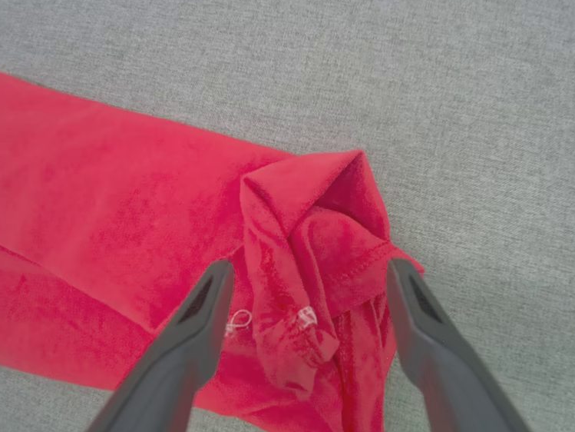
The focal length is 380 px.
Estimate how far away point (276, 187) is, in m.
0.151
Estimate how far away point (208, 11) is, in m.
0.208
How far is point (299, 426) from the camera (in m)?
0.157
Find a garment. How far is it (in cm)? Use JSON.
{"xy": [41, 182], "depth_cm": 19.2}
